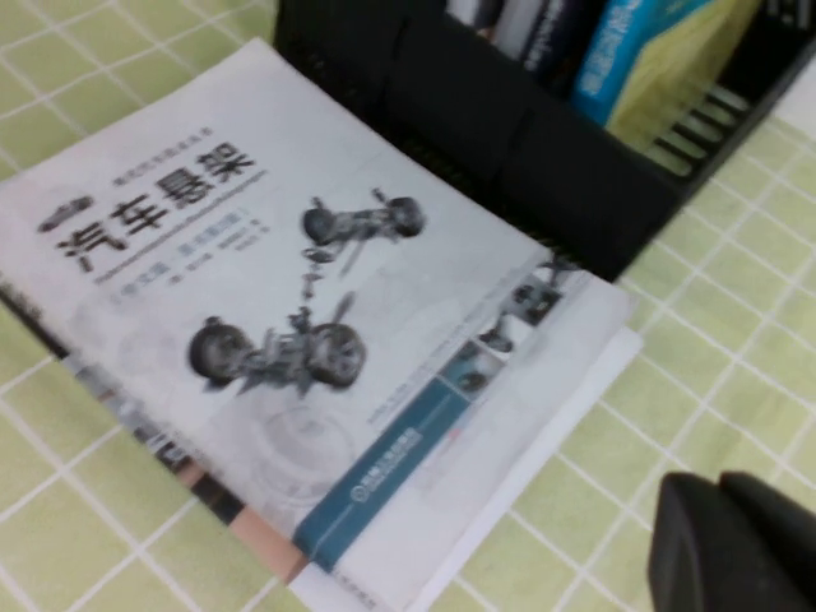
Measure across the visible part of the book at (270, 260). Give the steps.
Actual span ~ 25.9 cm
Edges: (113, 125), (512, 468)
Span in pixels = sqrt((512 - 113)**2 + (468 - 125)**2) = 526 px
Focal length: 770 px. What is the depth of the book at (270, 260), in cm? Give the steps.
Depth = focal length * actual span / span in pixels = 770 * 25.9 / 526 = 37.9 cm
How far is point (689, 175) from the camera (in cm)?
50.1
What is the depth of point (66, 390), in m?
0.342
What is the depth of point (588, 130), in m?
0.353
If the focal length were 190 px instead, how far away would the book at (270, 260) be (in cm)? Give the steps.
Depth = focal length * actual span / span in pixels = 190 * 25.9 / 526 = 9.4 cm
